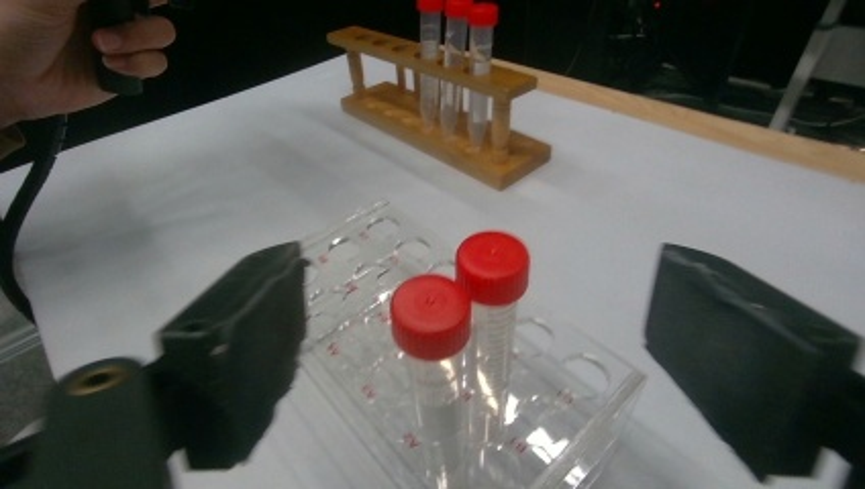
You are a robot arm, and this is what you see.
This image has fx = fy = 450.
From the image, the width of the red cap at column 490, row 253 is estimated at 1.9 cm.
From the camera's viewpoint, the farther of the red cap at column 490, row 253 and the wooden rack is the wooden rack.
